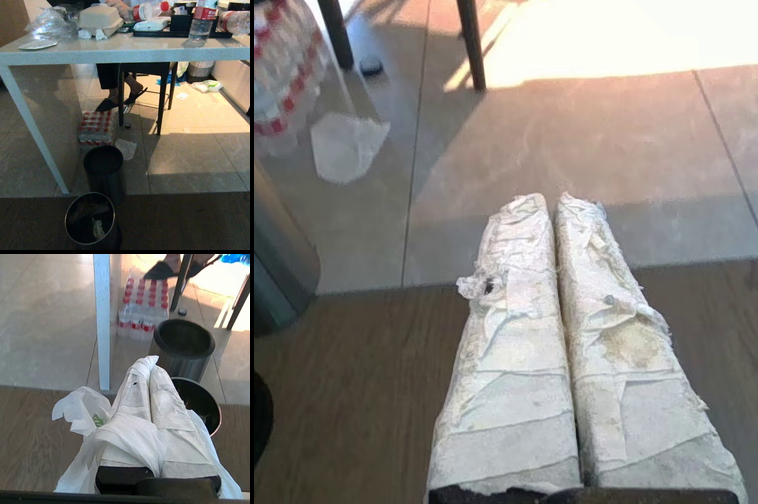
Is pixel (275,5) nearer the camera than pixel (752,422), or is it the reverse?
pixel (752,422)
What's the camera's distance to pixel (264,14)?
1.194 meters
What's the distance from my viewpoint to pixel (726,168)?
1.066 meters
Find the distance between pixel (571,163) and the camera.
1.116 meters
What distance is pixel (339,260) from the camera at?
1.019 meters
Could you estimate how far pixel (453,153) is from the camera?
1.169 meters
